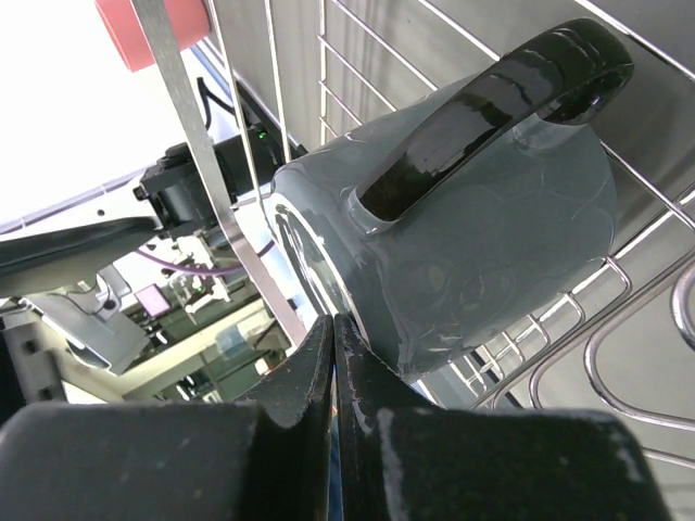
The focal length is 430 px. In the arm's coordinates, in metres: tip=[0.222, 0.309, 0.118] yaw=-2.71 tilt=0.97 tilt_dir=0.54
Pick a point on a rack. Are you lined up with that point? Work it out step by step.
Rack: at (479, 371)
Going straight down, the gripper lands at: (547, 193)
Offset right in the image ≈ 0.023 m, ignoring height (the point only appears left of the landing spot because of the viewpoint)
Offset up in the image ≈ -0.159 m
Image right, in the arm's axes = (cos(yaw), sin(yaw)) = (cos(-2.71), sin(-2.71)) = (-0.908, -0.418)
Image up, in the arm's axes = (-sin(yaw), cos(yaw)) = (0.418, -0.908)
Move = offset right × image right + offset up × image up = 0.023 × (-0.908, -0.418) + (-0.159) × (0.418, -0.908) = (-0.087, 0.135) m
Target = tip + move = (0.222, 0.309) + (-0.087, 0.135) = (0.135, 0.444) m
Distance to move = √((-0.087)² + 0.135²) = 0.161 m
Lined up (within 0.02 m)? 0.161 ≥ 0.02, so no
